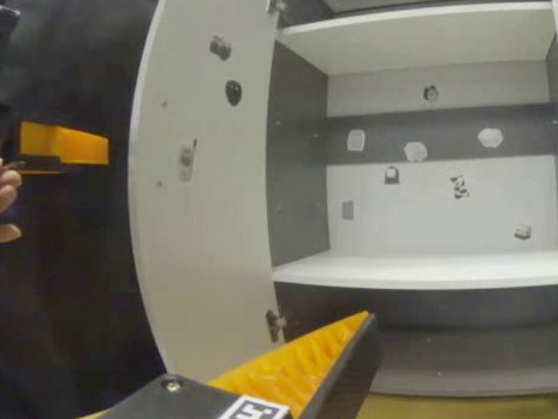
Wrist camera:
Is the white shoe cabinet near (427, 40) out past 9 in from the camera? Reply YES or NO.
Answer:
YES
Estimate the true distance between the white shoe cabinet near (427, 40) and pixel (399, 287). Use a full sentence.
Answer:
The straight-line distance between the white shoe cabinet near (427, 40) and pixel (399, 287) is 18.3 in.
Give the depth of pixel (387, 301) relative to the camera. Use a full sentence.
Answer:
Along the camera's viewing axis, pixel (387, 301) is 32.9 in out.
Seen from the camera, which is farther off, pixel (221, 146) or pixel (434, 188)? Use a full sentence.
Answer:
Comparing pixel (434, 188) and pixel (221, 146), the more distant object is pixel (434, 188).
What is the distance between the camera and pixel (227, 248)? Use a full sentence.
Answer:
Measured from the camera, pixel (227, 248) is 21.2 in away.
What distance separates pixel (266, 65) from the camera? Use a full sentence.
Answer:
Pixel (266, 65) sits 24.1 in from the camera.
